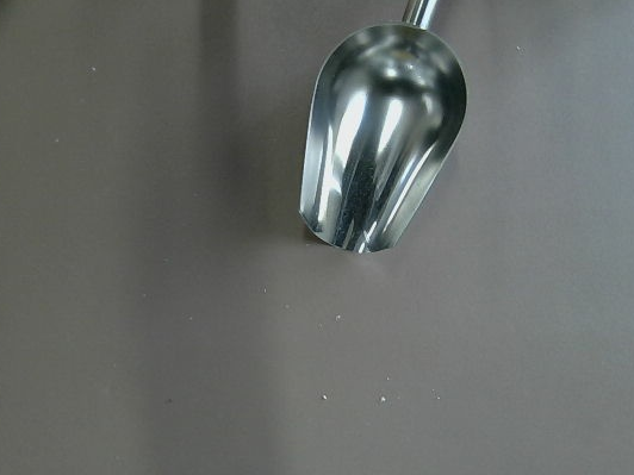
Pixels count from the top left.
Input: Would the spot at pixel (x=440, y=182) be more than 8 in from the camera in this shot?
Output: Yes
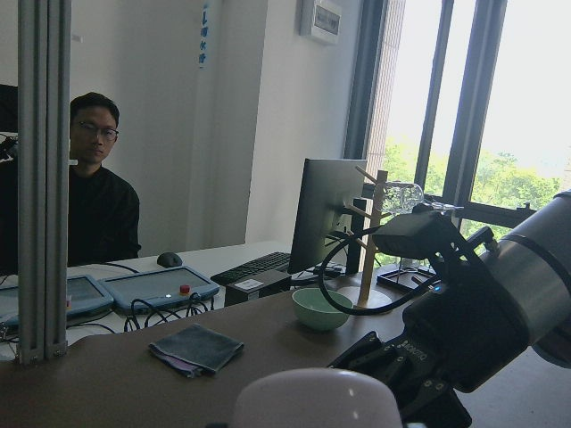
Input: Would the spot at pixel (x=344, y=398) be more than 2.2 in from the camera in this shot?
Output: Yes
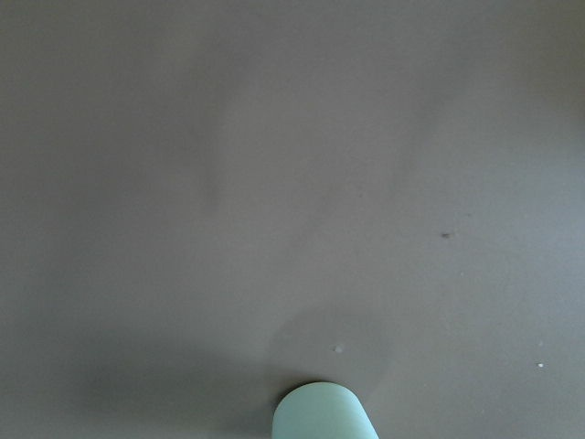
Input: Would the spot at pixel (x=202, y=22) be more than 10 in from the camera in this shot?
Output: No
